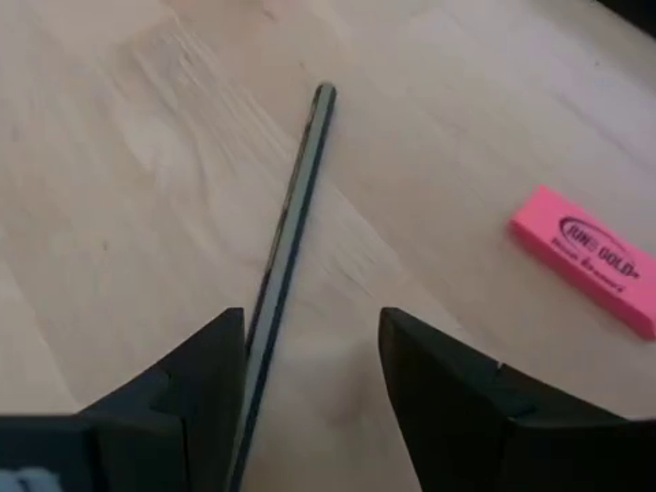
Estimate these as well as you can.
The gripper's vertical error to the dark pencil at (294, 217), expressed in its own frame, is 1.7 centimeters up.
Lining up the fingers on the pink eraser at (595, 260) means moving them 8.3 centimeters to the right and 0.8 centimeters up.
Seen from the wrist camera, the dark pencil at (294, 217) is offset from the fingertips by 0.3 centimeters to the left.
